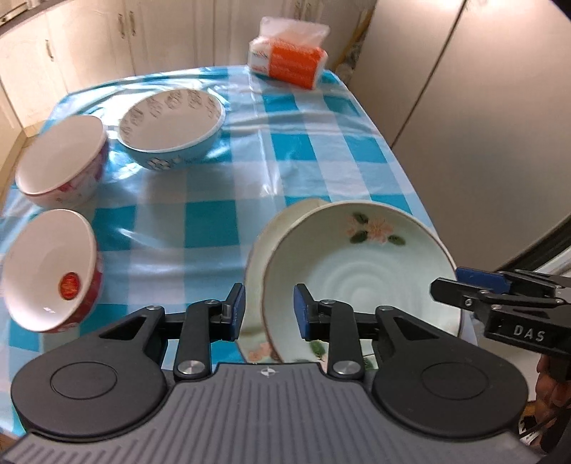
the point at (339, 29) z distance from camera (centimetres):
101
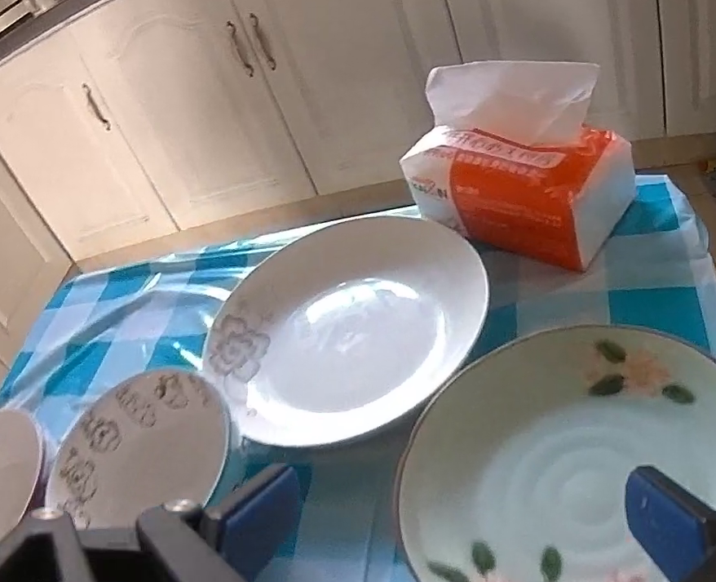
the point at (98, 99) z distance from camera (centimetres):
124
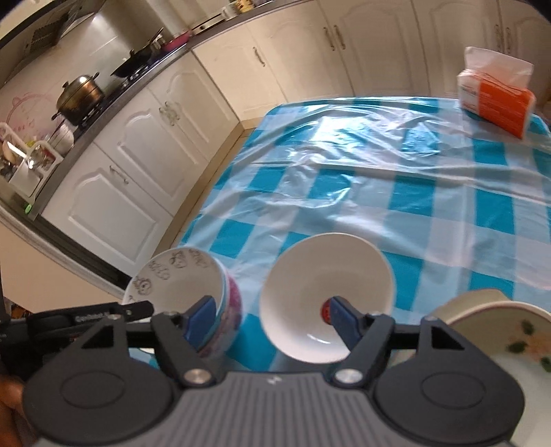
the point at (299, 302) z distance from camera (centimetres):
24
